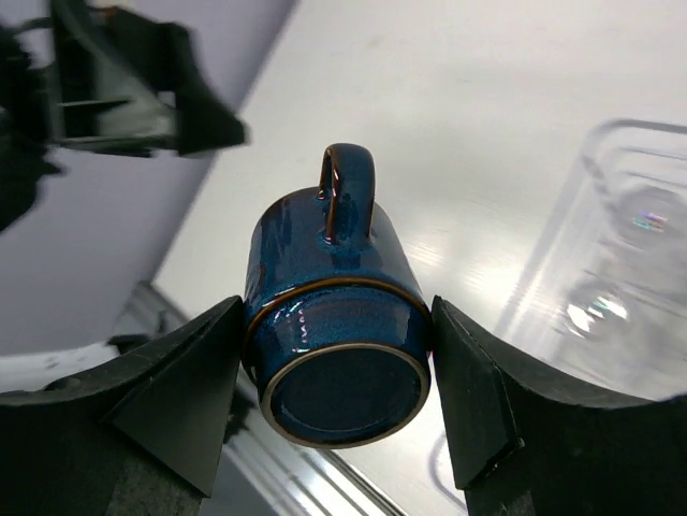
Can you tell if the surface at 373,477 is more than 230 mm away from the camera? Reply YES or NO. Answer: YES
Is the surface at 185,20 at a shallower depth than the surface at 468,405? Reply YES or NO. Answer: NO
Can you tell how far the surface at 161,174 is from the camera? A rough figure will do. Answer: 774 mm
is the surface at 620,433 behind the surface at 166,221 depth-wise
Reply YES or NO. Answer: NO
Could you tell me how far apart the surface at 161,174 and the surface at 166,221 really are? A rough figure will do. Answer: 92 mm
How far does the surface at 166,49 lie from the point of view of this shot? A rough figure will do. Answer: 306 mm
